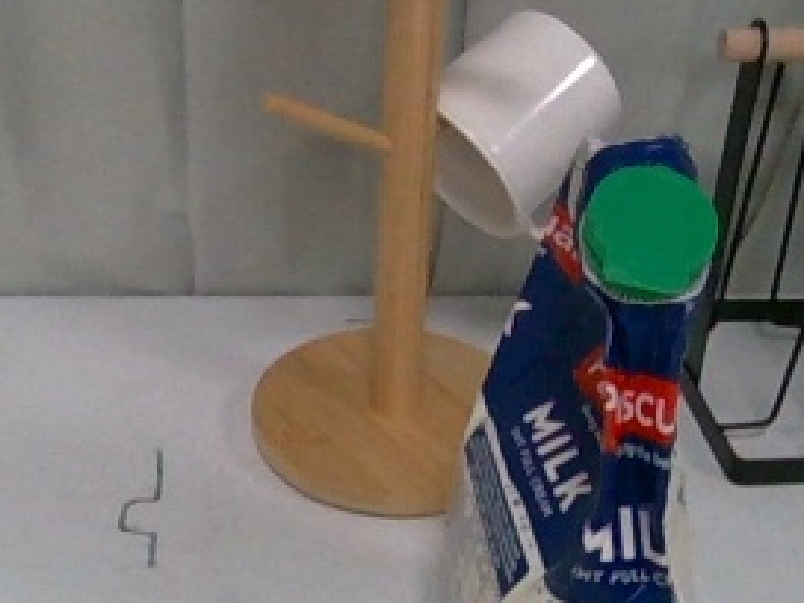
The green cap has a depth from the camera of 26.6 centimetres.
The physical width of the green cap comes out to 3.0 centimetres.
